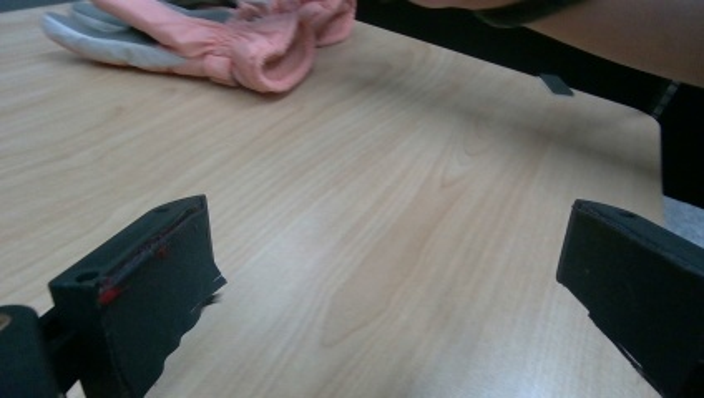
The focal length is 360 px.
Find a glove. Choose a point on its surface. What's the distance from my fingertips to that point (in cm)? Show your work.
Where the fingertips would meet: at (382, 223), depth ≈ 11.4 cm
Glove: at (153, 37), depth ≈ 27.8 cm
Ahead = object depth - fingertip depth = 27.8 - 11.4 = 16.4 cm
Right of the fingertips ≈ -16.4 cm
Down from the fingertips ≈ -13.4 cm
Distance = sqrt(ahead^2 + right^2 + down^2) = sqrt(16.4^2 + (-16.4)^2 + (-13.4)^2) = 26.8 cm
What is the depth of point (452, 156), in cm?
25.5
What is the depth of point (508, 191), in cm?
23.2
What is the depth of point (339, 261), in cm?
17.8
